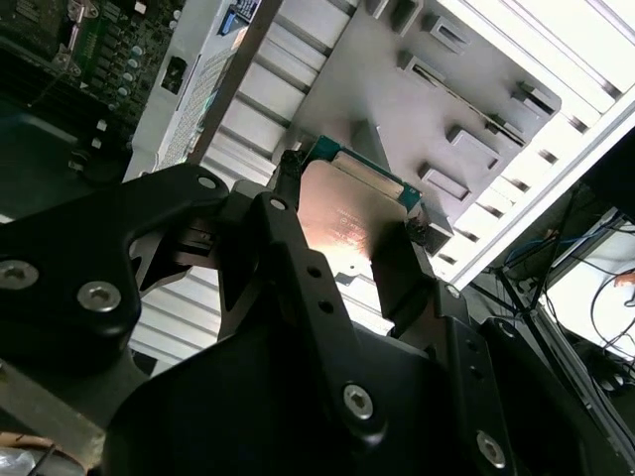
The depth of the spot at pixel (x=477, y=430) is 6.9 centimetres.
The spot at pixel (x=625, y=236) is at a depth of 129.1 centimetres.
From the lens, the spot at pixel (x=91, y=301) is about 6.2 centimetres away.
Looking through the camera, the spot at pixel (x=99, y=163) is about 37.8 centimetres away.
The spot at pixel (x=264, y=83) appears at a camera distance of 38.3 centimetres.
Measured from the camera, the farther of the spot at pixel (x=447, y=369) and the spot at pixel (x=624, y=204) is the spot at pixel (x=624, y=204).
